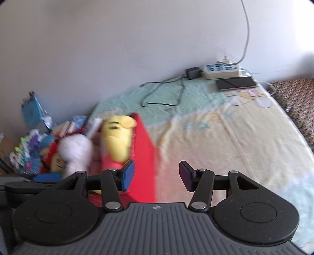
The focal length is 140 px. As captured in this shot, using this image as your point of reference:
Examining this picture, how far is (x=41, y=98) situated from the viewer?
2.403 ft

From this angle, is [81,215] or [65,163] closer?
[81,215]

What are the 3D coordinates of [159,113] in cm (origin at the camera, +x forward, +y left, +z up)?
(51.9, -0.3, 5.4)

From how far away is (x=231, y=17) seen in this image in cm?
46.0

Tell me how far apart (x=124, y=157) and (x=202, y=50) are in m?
0.600

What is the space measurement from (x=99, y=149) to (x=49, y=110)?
0.810m

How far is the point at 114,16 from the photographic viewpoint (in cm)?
48.0

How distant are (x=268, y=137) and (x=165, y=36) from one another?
55.4 cm

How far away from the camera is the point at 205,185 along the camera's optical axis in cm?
7.5

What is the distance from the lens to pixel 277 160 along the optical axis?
0.251 m

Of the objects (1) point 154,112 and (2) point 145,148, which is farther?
(1) point 154,112

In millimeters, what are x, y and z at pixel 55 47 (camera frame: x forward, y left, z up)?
(540, 530, 423)

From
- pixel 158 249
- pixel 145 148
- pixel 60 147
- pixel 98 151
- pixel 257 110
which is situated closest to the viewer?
pixel 158 249

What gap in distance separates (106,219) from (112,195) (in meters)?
0.018

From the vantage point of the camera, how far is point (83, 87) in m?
0.712

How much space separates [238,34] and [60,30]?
859 millimetres

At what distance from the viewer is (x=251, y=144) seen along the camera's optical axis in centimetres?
30.9

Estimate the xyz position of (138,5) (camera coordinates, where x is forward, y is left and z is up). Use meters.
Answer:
(0.454, 0.082, 0.516)

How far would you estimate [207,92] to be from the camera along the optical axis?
0.516m

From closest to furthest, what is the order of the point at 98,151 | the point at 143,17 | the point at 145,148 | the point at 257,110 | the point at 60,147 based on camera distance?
the point at 60,147, the point at 98,151, the point at 145,148, the point at 257,110, the point at 143,17

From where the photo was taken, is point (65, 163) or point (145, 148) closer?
point (65, 163)

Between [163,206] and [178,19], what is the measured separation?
26.46 inches

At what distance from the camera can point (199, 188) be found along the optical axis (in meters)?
0.072
